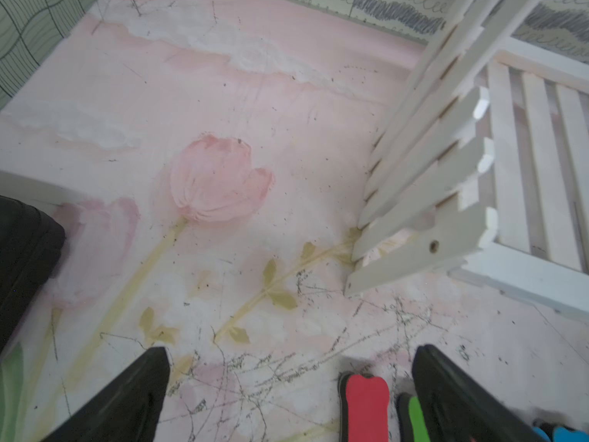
Find the distance between the red eraser seen at (365, 410) and the camera. I need it in mm. No need to be exact. Reply in plain English.
212 mm from the camera.
the depth at the spot at (68, 341)? I need it in mm. No need to be exact. Reply in plain English.
Approximately 214 mm.
Is the spot at (582, 214) nearer to the point the photo was taken from than the spot at (40, 198)?
Yes
Need the farther of the spot at (70, 97) and the spot at (134, 12) from the camera. Reply in plain English.
The spot at (134, 12) is further away.
What's the distance from my viewpoint to the spot at (92, 236)? I need it in mm. No need to be exact. Reply in plain English.
246 mm from the camera.
